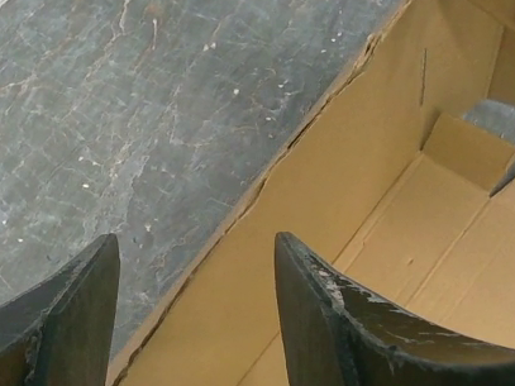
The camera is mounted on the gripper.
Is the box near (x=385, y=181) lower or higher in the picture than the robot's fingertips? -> higher
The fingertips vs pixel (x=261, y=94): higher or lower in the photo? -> lower
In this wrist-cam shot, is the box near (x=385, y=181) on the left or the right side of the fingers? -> right
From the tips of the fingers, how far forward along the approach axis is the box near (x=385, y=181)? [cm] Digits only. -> 14.0
